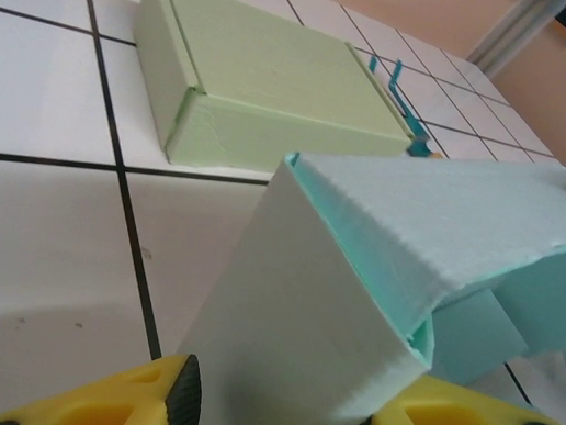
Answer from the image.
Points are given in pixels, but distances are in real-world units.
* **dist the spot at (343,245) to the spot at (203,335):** 50 mm
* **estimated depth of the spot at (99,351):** 137 mm
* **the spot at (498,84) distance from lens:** 727 mm
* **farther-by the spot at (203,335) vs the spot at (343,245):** 32 mm
